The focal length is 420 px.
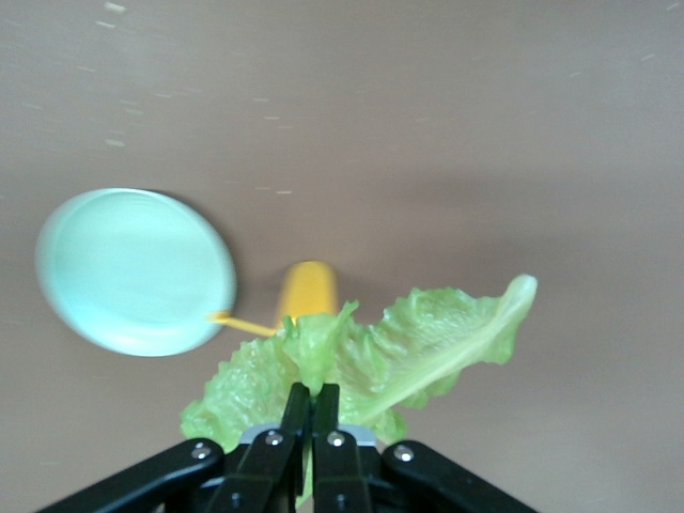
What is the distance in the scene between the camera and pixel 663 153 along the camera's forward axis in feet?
1.466

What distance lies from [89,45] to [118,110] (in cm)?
6.1

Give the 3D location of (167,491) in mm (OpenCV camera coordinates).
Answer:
(-42, 55, 96)

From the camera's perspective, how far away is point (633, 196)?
462 mm

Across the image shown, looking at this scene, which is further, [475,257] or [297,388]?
[475,257]

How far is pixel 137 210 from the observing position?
1.452 ft

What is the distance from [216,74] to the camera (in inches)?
15.98

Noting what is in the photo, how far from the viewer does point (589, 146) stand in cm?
44.2

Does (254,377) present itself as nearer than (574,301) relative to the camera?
Yes

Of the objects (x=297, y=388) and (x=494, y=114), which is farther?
(x=494, y=114)

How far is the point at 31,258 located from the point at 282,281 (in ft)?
0.939

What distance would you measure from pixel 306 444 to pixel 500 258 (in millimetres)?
401

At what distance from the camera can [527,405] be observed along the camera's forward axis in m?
0.561

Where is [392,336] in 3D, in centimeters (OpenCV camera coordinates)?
(2.0, 3.2, 16.9)

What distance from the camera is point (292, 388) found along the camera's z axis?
15.1 cm

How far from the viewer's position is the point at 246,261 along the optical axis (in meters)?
0.476

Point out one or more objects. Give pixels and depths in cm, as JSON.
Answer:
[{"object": "mint plate", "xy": [135, 271], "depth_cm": 47.2}]

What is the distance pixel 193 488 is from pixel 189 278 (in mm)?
400
